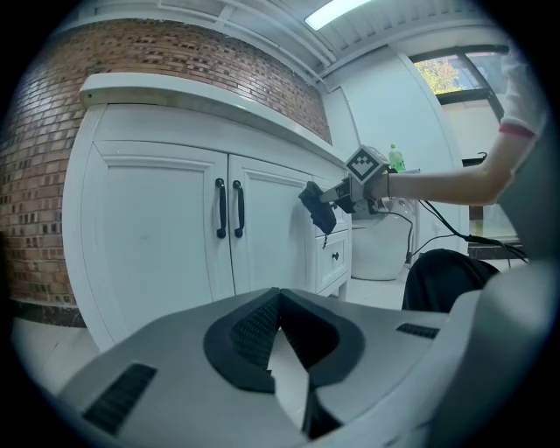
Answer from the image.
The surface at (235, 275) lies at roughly 30.1 cm from the camera.
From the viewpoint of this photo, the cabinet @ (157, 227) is 20.2 cm away.
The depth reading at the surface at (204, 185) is 26.0 cm.
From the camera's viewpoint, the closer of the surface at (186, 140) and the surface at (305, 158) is the surface at (186, 140).
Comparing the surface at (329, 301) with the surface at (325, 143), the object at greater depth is the surface at (325, 143).
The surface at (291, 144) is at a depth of 42.2 cm.
